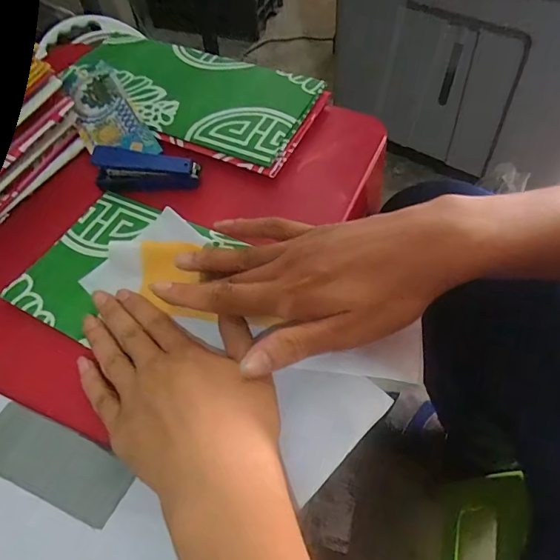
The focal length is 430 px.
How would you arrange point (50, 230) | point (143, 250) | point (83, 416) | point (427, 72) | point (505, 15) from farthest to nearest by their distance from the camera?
1. point (427, 72)
2. point (505, 15)
3. point (50, 230)
4. point (143, 250)
5. point (83, 416)

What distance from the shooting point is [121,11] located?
4.644 ft

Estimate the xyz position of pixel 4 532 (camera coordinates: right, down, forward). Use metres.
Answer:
(-0.154, 0.142, 0.239)

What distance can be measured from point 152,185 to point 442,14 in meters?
0.665

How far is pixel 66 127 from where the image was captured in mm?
408

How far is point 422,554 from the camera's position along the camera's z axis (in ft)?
2.107

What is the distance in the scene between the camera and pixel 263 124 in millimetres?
399

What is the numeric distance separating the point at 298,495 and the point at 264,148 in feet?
0.922

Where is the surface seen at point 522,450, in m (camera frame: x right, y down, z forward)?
(0.358, 0.252, 0.630)

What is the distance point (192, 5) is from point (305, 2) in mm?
391

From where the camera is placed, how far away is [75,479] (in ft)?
0.834

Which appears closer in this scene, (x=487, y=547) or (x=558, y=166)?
(x=487, y=547)

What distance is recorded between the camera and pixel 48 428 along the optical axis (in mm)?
275

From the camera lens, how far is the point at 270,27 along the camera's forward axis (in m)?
1.488

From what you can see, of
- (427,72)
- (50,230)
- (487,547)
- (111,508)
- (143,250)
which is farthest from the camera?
(427,72)

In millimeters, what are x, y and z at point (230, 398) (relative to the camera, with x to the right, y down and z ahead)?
(-27, 64, 230)

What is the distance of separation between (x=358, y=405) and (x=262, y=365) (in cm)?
6.8

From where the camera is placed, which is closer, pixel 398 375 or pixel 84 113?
pixel 398 375

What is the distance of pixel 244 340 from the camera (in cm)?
28.5

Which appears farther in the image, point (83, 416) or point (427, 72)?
point (427, 72)

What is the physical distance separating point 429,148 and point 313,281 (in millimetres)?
998

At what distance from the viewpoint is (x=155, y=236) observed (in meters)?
0.354

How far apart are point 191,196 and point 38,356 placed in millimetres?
191
